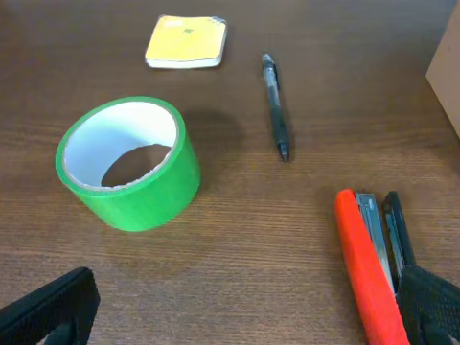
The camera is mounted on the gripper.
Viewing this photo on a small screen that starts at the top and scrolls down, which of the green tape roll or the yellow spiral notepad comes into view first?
the yellow spiral notepad
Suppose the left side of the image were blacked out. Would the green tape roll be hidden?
yes
